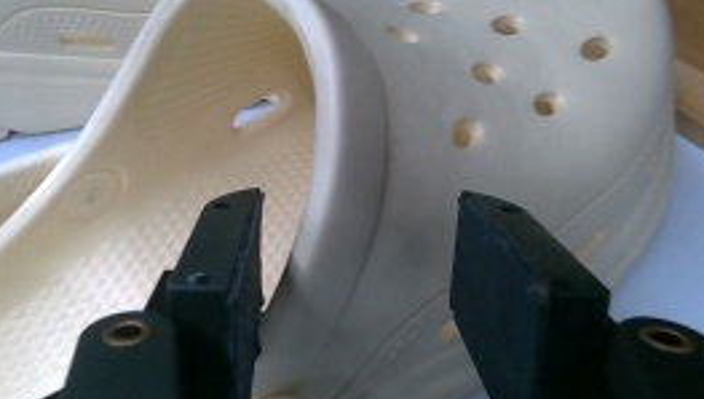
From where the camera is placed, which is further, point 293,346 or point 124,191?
point 124,191

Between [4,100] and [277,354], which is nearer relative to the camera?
[277,354]

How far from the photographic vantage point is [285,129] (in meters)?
0.173

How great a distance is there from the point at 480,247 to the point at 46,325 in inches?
5.14

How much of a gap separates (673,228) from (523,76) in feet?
0.262

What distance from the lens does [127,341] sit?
0.210 ft

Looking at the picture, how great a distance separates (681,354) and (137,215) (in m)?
0.138

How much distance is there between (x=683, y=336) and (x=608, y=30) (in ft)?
0.349

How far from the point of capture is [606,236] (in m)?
0.150

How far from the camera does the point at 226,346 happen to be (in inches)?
2.74

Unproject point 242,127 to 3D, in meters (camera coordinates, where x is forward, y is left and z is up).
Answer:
(0.169, 0.033, 0.021)

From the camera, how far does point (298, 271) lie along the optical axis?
0.275 ft

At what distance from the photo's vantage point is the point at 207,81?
15.1 cm

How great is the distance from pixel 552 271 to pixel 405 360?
0.155 ft

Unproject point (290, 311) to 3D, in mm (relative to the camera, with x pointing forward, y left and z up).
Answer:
(86, 9, -17)

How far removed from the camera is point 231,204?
9.3 centimetres

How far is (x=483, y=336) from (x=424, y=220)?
2.3 cm

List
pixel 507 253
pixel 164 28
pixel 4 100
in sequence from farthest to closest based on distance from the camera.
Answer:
pixel 4 100 → pixel 164 28 → pixel 507 253

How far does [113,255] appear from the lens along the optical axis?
16.2cm

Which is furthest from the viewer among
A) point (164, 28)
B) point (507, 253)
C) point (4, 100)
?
point (4, 100)

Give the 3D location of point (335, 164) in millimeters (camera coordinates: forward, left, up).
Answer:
(82, 2, 5)

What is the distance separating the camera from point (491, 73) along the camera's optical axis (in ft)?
0.470
